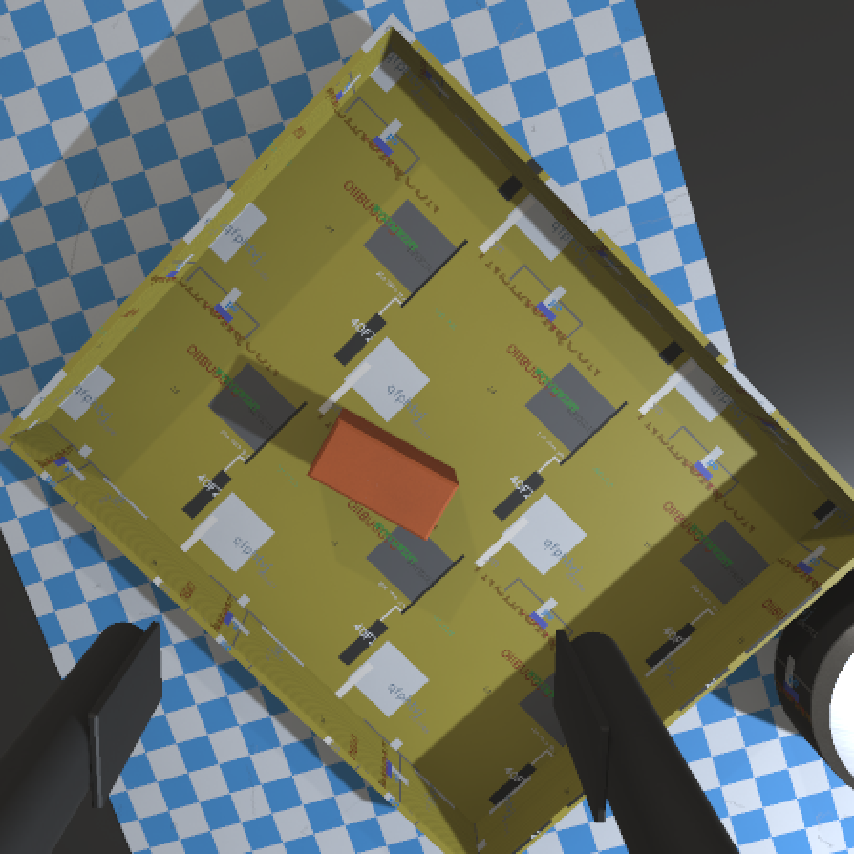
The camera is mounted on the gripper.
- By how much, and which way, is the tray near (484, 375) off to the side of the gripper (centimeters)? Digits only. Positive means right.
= 4.2
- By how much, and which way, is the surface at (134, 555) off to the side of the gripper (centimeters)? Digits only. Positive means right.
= -8.9
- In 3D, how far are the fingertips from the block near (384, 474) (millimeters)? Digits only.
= 123
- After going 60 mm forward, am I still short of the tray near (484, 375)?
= yes
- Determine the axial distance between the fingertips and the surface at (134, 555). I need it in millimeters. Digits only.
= 121
